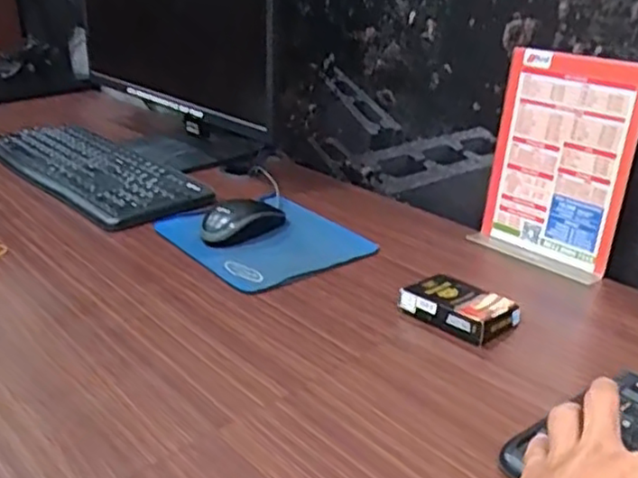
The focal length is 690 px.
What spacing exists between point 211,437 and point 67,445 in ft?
0.317

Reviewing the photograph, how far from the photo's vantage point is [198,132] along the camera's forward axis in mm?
1124

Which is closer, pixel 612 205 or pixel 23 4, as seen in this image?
pixel 612 205

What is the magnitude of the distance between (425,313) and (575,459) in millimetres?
268

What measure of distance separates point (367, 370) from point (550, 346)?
16.5 centimetres

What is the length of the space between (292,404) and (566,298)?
31.8cm

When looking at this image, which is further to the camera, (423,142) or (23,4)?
(23,4)

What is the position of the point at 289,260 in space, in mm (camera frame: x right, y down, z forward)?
(-31, 22, 725)

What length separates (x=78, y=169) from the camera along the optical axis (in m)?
0.965

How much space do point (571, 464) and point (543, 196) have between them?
17.07 inches

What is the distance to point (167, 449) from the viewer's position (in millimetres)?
469

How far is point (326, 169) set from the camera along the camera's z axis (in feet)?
3.483

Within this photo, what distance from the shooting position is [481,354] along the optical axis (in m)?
0.579

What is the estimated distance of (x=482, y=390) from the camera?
1.756 feet

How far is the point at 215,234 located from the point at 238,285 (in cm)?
9.8

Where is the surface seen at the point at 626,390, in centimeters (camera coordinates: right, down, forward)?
(22.2, 11.0, 49.5)

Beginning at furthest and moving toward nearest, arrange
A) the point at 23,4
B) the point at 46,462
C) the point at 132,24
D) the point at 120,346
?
the point at 23,4
the point at 132,24
the point at 120,346
the point at 46,462

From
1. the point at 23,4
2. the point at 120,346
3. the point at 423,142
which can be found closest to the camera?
the point at 120,346

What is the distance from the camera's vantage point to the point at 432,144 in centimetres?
87.7

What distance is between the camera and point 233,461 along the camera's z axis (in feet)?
1.512

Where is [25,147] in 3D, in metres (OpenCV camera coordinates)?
(-0.468, -0.146, 1.100)

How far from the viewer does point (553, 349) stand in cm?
58.6
